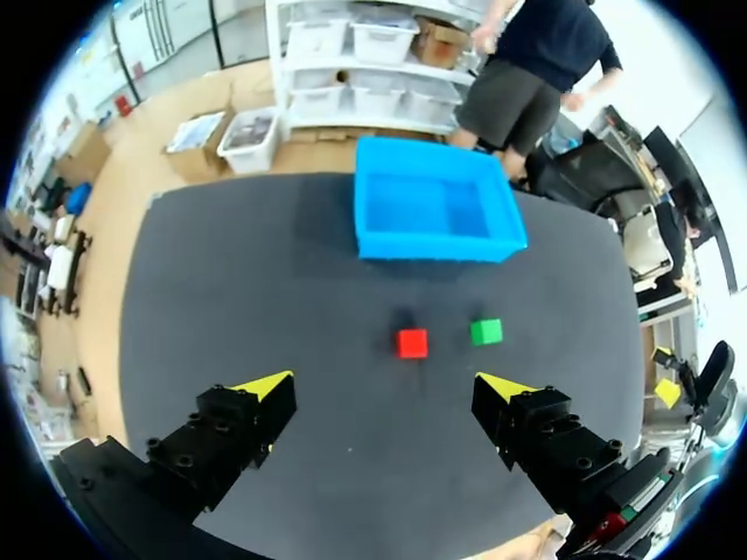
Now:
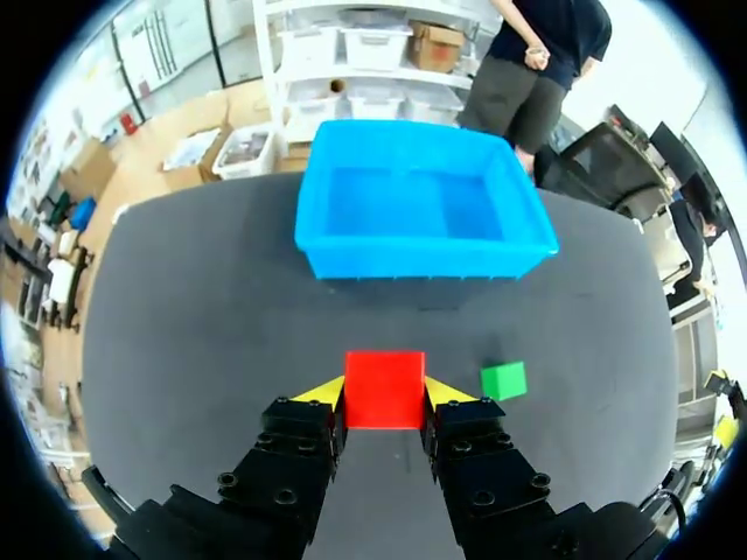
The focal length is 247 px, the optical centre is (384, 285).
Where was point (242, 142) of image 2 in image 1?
[245, 126]
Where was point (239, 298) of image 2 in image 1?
[298, 271]
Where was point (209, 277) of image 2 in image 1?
[268, 255]
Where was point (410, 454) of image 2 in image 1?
[424, 382]
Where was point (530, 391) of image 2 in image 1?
[505, 340]
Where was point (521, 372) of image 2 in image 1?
[498, 326]
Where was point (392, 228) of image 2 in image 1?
[410, 223]
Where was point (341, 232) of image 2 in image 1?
[373, 225]
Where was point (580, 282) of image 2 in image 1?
[549, 269]
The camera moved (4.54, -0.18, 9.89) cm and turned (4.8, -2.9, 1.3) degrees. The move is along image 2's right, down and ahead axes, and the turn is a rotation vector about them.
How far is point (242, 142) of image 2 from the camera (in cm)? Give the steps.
Same point in image 1: (245, 126)
Lens distortion: too large to triangulate
Depth: about 110.8 cm
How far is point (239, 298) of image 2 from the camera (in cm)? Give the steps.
Same point in image 1: (298, 271)
Lens distortion: too large to triangulate
Depth: about 20.9 cm
